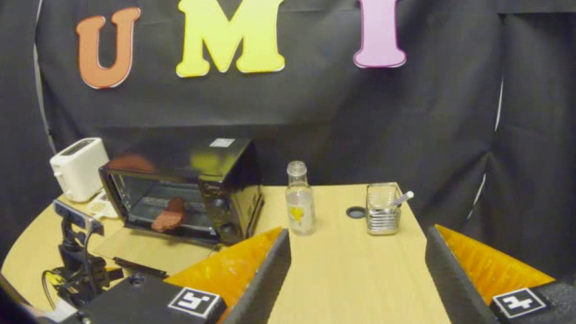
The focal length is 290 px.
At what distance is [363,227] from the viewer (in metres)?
0.606

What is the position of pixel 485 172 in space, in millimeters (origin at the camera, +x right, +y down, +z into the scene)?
(740, 72, 870)

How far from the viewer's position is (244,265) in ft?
0.386

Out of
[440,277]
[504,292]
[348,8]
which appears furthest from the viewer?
[348,8]

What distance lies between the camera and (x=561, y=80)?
438 mm

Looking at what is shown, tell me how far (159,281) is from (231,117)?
820 mm

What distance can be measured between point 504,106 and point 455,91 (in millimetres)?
198

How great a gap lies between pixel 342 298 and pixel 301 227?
8.43 inches

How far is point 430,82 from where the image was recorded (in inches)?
30.39

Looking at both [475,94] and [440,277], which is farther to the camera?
[475,94]

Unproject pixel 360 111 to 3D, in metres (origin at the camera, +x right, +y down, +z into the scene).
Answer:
(0.222, -0.178, 0.828)

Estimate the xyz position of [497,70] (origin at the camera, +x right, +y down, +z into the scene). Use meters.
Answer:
(0.700, -0.339, 0.703)

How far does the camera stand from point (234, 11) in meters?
0.740

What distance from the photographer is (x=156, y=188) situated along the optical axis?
0.705 meters

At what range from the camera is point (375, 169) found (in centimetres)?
90.4

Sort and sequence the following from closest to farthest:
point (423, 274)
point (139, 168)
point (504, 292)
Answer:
point (504, 292) < point (423, 274) < point (139, 168)

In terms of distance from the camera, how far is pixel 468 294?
0.241 feet

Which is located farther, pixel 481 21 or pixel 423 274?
pixel 481 21

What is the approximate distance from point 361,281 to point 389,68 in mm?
681

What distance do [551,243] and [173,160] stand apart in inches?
41.05

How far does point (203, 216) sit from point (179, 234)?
0.266ft

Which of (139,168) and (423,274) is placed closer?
(423,274)

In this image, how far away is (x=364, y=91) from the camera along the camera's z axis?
0.801 meters
